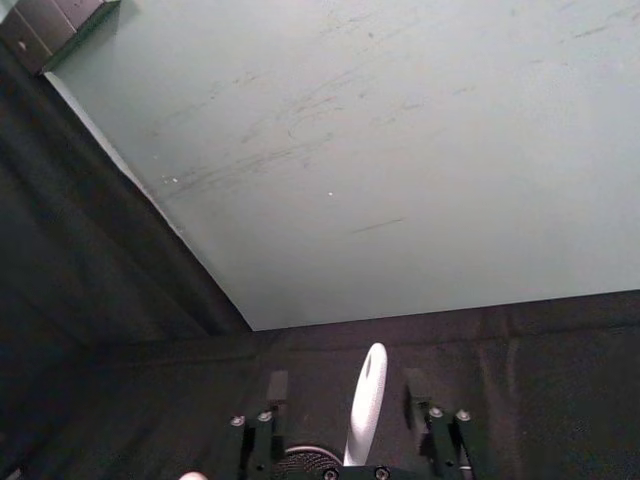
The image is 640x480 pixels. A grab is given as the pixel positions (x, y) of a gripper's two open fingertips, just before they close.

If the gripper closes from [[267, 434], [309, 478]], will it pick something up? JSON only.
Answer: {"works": false, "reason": "misses"}

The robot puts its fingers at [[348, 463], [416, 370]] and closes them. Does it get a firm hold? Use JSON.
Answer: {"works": true}

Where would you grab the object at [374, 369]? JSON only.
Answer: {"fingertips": [[355, 394], [414, 434]]}

